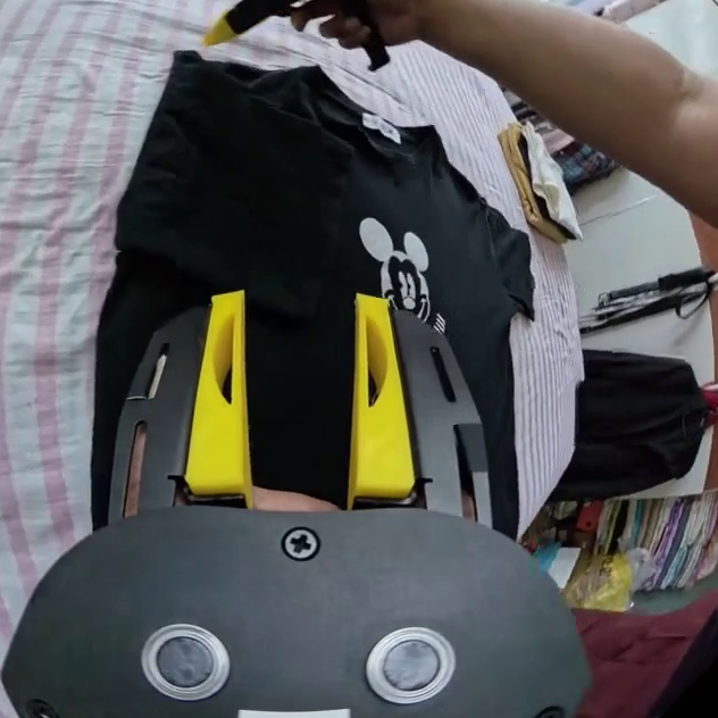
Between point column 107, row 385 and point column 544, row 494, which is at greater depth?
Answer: point column 544, row 494
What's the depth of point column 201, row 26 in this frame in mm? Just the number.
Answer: 237
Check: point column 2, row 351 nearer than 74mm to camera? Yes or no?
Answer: No
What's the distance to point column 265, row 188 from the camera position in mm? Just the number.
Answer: 298
